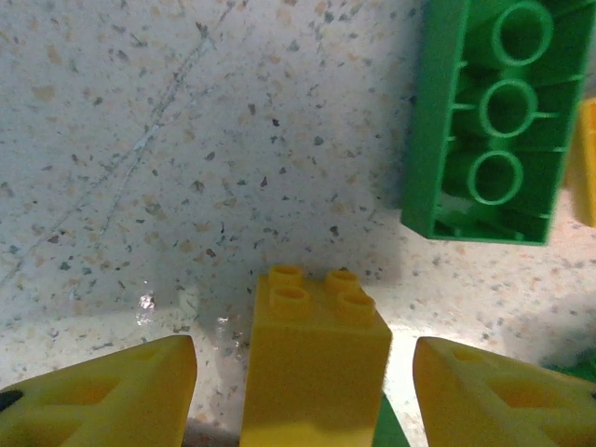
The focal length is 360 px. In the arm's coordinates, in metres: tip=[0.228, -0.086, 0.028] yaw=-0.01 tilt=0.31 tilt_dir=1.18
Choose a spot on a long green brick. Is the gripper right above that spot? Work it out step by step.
Long green brick: pixel (489, 122)
Where the gripper would land: (302, 356)
Gap right in the picture ≈ 0.049 m
Gap up in the picture ≈ 0.059 m
Picture right, in the arm's axes = (cos(yaw), sin(yaw)) = (cos(-0.01), sin(-0.01)) = (1.000, -0.010)
Picture up, in the arm's axes = (-sin(yaw), cos(yaw)) = (0.010, 1.000)
Move = gap right · picture right + gap up · picture up = 0.049 · (1.000, -0.010) + 0.059 · (0.010, 1.000) = (0.050, 0.059) m
Target = tip + move = (0.228, -0.086) + (0.050, 0.059) = (0.278, -0.027) m
Distance to move = √(0.050² + 0.059²) = 0.077 m
Lined up (within 0.02 m)? 0.077 ≥ 0.02, so no
